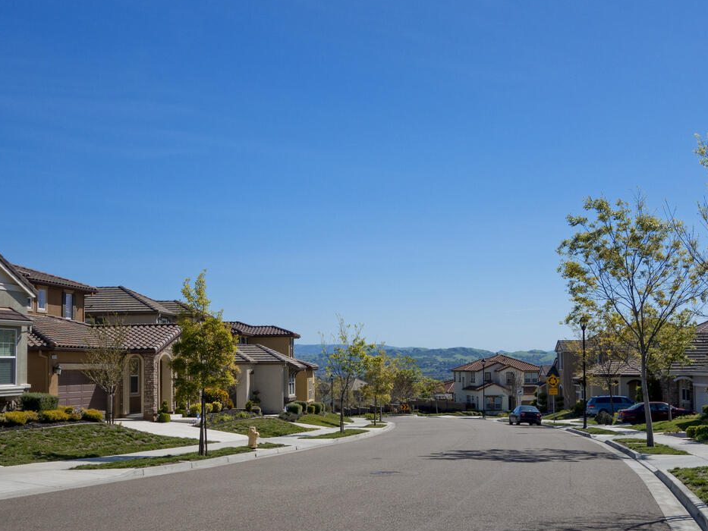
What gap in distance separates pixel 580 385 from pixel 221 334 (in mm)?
53213

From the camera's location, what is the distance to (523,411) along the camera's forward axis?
5195 cm

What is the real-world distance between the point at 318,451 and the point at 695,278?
583 inches

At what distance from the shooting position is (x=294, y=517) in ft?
37.8

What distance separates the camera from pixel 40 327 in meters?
31.8

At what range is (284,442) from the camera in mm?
29390

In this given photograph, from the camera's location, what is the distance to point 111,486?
15.9 meters

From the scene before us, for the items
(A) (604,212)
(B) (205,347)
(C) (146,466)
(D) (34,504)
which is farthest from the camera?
(A) (604,212)

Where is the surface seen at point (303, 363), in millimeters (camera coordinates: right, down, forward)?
(-3727, 7203, 55834)

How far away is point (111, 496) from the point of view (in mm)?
14198

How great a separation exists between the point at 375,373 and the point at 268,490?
129 feet

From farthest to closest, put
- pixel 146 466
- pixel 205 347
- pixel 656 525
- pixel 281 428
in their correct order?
pixel 281 428
pixel 205 347
pixel 146 466
pixel 656 525

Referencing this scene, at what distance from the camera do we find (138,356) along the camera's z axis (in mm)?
34224

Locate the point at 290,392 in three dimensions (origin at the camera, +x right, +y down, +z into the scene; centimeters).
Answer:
(-435, 867, 5195)

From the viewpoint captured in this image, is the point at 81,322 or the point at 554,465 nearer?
the point at 554,465

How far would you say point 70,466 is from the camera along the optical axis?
1914cm

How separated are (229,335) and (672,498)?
13.7 meters

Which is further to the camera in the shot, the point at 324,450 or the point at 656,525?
the point at 324,450

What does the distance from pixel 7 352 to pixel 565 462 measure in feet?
60.6

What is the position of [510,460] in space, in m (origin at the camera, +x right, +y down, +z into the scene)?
(4.39, 5.49, 21.42)

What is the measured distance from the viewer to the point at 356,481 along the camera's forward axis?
16282 mm

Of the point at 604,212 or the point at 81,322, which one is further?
the point at 81,322

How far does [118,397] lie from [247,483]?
19.9m
